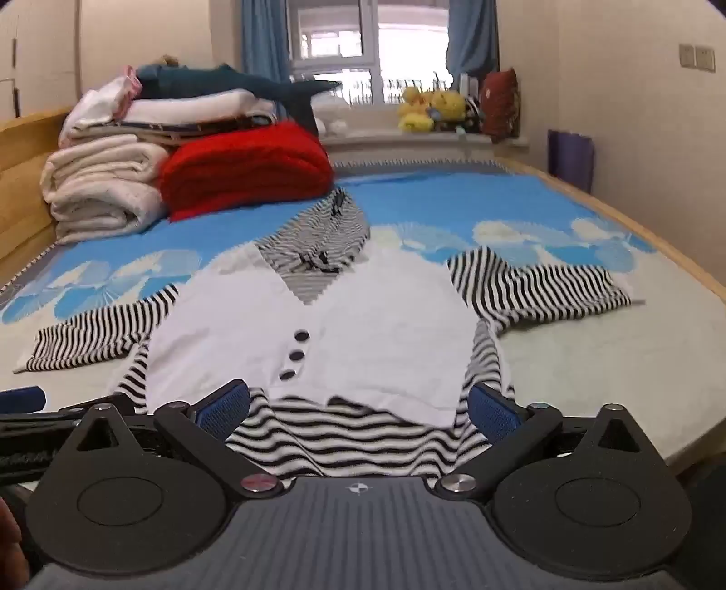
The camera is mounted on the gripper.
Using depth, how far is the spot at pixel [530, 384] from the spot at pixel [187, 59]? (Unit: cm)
Around 176.0 cm

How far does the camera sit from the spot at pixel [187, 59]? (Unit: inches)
Around 43.7 in

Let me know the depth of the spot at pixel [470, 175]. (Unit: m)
Around 1.242 m

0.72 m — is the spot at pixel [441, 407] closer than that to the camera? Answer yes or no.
Yes

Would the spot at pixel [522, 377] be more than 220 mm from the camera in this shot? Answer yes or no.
Yes

